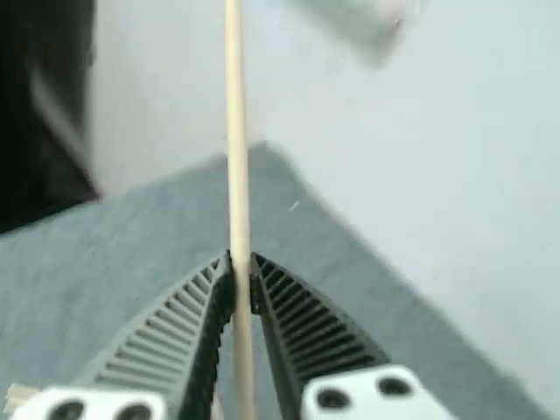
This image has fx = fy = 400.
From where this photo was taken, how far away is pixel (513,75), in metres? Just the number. 0.358
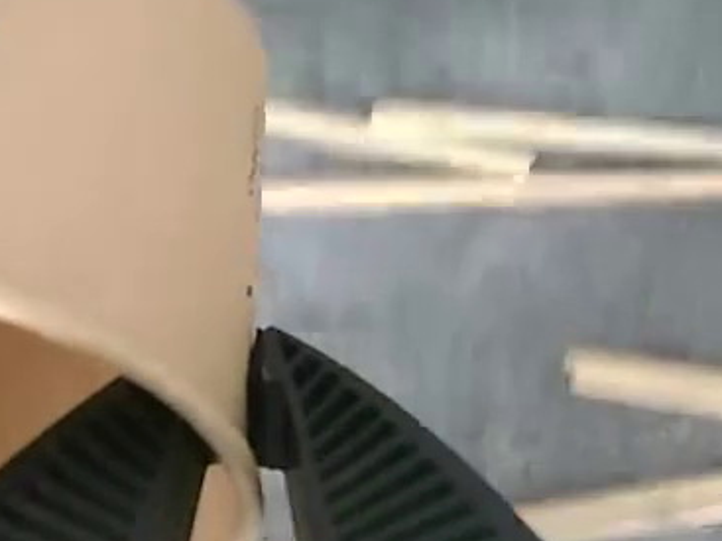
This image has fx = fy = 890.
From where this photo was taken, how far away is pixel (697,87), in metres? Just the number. 0.247
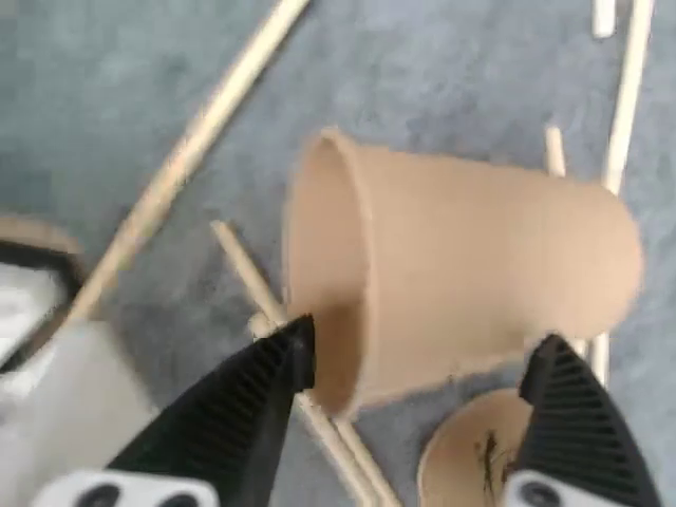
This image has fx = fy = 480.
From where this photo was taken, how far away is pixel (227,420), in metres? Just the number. 0.091
